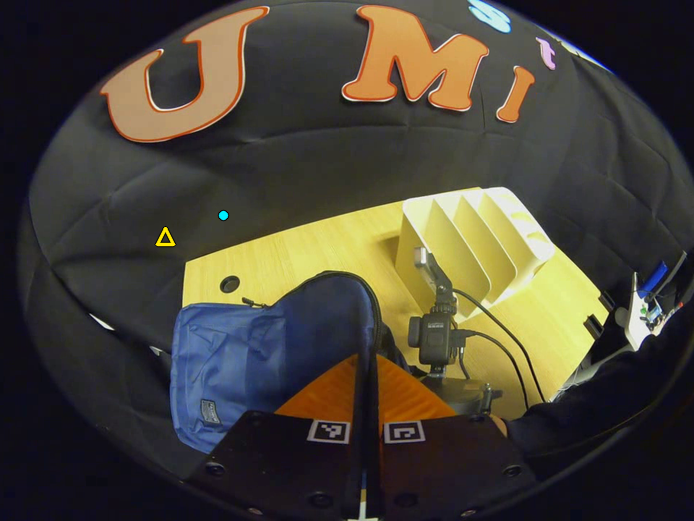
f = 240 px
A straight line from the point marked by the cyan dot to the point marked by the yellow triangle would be 0.184 m long.
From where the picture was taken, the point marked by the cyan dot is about 0.529 m away.
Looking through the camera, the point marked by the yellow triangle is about 0.471 m away.
